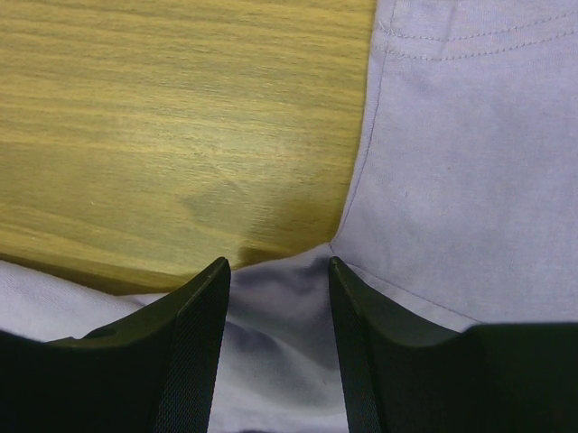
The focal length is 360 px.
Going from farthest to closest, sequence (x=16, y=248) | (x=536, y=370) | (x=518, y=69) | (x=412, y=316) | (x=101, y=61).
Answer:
(x=16, y=248) → (x=101, y=61) → (x=518, y=69) → (x=412, y=316) → (x=536, y=370)

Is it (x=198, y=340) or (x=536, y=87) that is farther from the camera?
(x=536, y=87)

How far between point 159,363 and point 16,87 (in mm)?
166

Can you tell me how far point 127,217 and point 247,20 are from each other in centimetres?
10.3

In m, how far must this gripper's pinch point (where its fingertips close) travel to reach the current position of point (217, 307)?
0.034

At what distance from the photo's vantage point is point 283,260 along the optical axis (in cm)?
15.8

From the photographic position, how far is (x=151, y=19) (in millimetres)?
150

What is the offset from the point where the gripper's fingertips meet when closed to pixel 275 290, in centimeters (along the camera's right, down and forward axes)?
(-0.1, 1.3, 1.1)

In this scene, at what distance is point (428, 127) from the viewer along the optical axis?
5.52 inches

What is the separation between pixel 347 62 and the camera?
14.1 cm

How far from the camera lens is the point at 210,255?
164mm

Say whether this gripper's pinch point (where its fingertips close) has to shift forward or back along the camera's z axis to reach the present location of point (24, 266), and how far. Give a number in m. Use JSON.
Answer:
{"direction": "forward", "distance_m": 0.033}

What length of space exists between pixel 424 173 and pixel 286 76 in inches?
2.72

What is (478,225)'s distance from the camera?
0.143 meters

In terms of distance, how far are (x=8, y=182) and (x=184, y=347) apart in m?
0.152

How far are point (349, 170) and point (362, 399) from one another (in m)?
0.091

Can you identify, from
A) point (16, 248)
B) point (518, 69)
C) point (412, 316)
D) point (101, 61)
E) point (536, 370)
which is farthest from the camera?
point (16, 248)

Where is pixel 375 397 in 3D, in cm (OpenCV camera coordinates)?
(1.6, 3.5, 6.9)

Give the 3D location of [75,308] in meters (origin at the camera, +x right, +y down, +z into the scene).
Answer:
(-0.109, 0.045, 0.177)

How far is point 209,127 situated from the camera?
0.504 ft

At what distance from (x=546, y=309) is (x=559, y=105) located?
0.268ft

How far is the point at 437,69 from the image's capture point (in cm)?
13.6

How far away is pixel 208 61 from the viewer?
149 mm

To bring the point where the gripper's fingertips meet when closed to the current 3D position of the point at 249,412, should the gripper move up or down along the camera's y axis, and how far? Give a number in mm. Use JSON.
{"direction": "down", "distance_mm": 76}

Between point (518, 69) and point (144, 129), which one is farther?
point (144, 129)

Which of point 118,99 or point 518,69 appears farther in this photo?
point 118,99

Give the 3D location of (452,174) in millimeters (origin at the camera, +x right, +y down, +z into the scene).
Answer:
(65, -18, 142)
